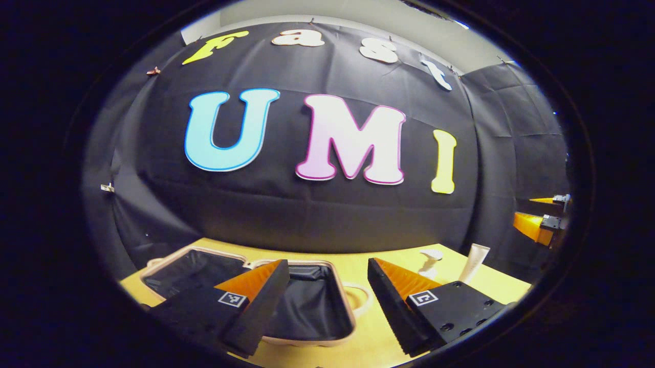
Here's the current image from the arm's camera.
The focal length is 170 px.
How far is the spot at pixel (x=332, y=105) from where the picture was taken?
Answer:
466 mm
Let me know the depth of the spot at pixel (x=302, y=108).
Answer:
458 mm
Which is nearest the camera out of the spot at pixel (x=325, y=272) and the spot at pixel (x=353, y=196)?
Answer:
the spot at pixel (x=325, y=272)
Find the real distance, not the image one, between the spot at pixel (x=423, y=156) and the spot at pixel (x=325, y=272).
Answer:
560 mm
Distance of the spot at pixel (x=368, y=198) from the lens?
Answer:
520 mm
